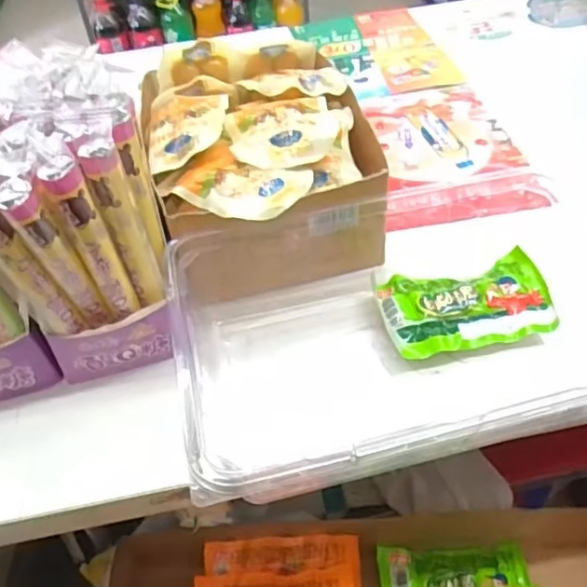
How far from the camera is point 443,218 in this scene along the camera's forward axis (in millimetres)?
470

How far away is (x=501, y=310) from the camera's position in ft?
1.211

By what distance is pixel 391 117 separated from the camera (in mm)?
560

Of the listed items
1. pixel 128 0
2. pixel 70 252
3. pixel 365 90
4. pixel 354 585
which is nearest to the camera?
pixel 70 252

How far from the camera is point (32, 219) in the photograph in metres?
0.274

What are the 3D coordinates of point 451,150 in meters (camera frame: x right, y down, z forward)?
(0.138, -0.125, 0.518)

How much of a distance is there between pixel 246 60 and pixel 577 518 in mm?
452

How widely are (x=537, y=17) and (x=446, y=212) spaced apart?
38.9cm

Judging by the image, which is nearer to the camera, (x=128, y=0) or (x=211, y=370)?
(x=211, y=370)

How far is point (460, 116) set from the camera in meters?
0.556

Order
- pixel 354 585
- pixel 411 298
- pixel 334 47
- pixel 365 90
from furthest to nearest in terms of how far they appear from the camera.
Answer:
pixel 334 47
pixel 365 90
pixel 354 585
pixel 411 298

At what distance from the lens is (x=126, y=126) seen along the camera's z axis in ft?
1.015

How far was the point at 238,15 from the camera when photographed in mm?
2086

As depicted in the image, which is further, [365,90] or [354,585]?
[365,90]

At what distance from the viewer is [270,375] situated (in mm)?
366

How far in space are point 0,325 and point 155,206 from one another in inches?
4.30

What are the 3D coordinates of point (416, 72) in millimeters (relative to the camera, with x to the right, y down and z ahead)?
(128, -231, 621)

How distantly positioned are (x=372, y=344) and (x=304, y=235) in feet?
0.269

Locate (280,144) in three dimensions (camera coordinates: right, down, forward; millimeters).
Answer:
(-8, -94, 378)

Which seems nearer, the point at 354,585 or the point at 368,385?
the point at 368,385

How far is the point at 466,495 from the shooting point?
25.28 inches

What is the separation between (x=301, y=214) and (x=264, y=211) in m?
0.030

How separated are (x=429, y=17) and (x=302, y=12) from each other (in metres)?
1.541
